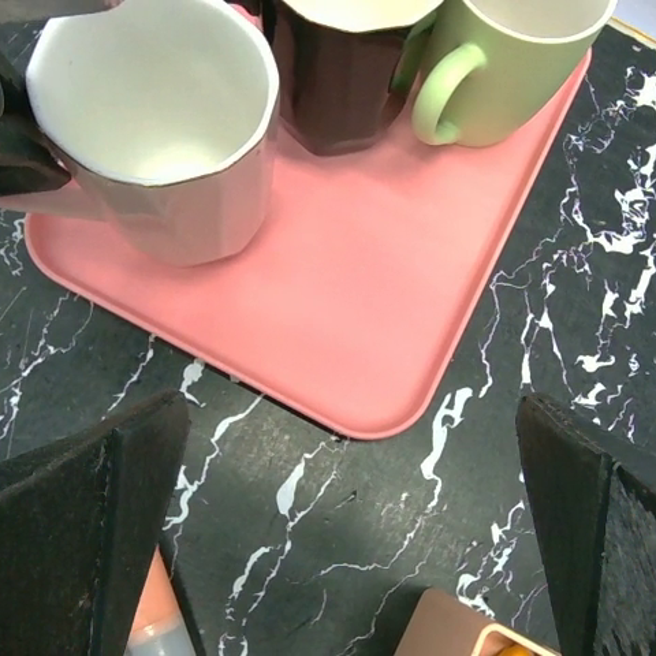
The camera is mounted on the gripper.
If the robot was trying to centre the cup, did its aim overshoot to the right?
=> Yes
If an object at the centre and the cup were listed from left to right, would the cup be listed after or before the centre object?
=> Before
